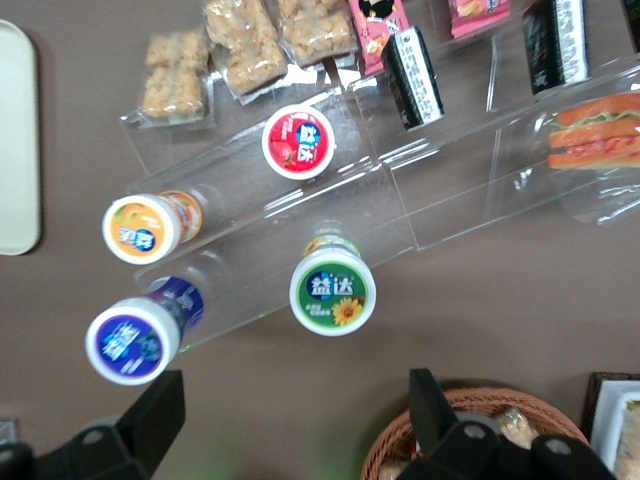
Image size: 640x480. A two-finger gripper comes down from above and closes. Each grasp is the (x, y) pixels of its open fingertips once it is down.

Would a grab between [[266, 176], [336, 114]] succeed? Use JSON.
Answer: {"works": true}

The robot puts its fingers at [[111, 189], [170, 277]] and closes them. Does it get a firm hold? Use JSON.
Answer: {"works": true}

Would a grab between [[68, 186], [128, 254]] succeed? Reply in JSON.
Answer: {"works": false, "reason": "finger_hits_object"}

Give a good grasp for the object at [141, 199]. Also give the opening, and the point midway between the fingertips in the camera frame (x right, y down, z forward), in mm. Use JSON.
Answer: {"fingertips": [[139, 182], [169, 267]], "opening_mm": 75, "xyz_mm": [-144, -12, 326]}

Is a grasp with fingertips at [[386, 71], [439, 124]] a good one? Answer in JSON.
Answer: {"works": false, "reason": "finger_hits_object"}

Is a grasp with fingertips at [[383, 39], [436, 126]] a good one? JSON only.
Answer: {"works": true}

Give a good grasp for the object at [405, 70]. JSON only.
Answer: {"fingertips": [[381, 96], [437, 74]]}

